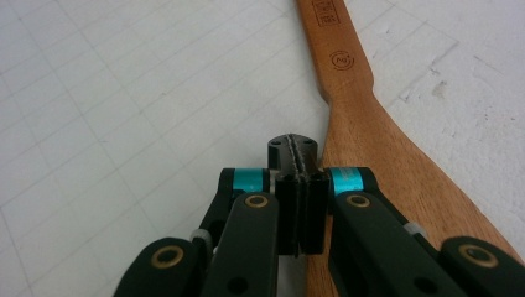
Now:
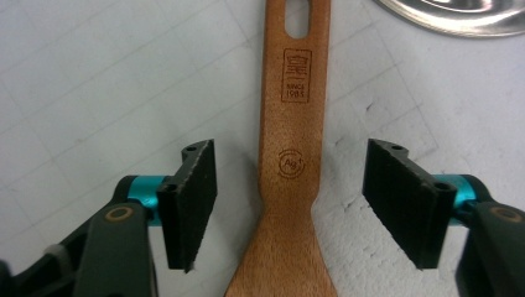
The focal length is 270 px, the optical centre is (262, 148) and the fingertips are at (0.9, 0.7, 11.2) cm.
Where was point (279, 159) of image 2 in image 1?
[331, 59]
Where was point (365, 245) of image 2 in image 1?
[442, 127]
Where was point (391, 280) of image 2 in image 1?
[490, 156]
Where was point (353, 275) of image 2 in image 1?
[445, 159]
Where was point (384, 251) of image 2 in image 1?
[464, 130]
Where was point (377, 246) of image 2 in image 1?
[453, 126]
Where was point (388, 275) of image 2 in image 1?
[482, 151]
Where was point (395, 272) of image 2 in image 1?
[489, 147]
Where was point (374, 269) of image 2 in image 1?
[464, 148]
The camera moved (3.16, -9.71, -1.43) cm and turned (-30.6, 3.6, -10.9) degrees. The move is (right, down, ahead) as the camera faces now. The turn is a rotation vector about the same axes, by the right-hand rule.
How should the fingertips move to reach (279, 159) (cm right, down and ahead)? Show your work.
Same point in image 1: (331, 59)
Lens distortion: small
With the camera's turn undone = (331, 59) rotated by (30.6, -3.6, 10.9) degrees = (376, -131)
Shift in y = -131 - 159 = -290 px
Pixels from centre = -131 - 148 = -279 px
Depth = (focal length * move down - pixels from centre * move ahead) / shift = (270 * (-9.71) - (-279) * (-1.43)) / (-290) = (-2621.7 - 398.97) / (-290) = -3020.67 / (-290) = 10.4 cm
Right of the camera = (x - centre x) * depth / focal length = (279 - 262) * 10.4 / 270 = 0.7 cm
Down from the camera = (y - centre y) * depth / focal length = (159 - 148) * 10.4 / 270 = 0.4 cm
From the fingertips = (right, down, depth) - fingertips = (0.7, 0.4, 10.4) - (0.9, 0.7, 11.2) = (-0.2, -0.3, -0.8) cm
If I closed now, would that point be between the fingertips? yes
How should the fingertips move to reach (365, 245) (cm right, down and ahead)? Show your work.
Same point in image 1: (442, 127)
Lens distortion: small
With the camera's turn undone = (442, 127) rotated by (30.6, -3.6, 10.9) degrees = (461, 7)
Shift in y = 7 - 245 = -238 px
Pixels from centre = 7 - 148 = -141 px
Depth = (focal length * move down - pixels from centre * move ahead) / shift = (270 * (-9.71) - (-141) * (-1.43)) / (-238) = (-2621.7 - 201.63) / (-238) = -2823.33 / (-238) = 11.9 cm
Right of the camera = (x - centre x) * depth / focal length = (365 - 262) * 11.9 / 270 = 4.5 cm
Down from the camera = (y - centre y) * depth / focal length = (245 - 148) * 11.9 / 270 = 4.3 cm
From the fingertips = (right, down, depth) - fingertips = (4.5, 4.3, 11.9) - (0.9, 0.7, 11.2) = (3.6, 3.6, 0.7) cm
If I closed now, would that point be between the fingertips? no
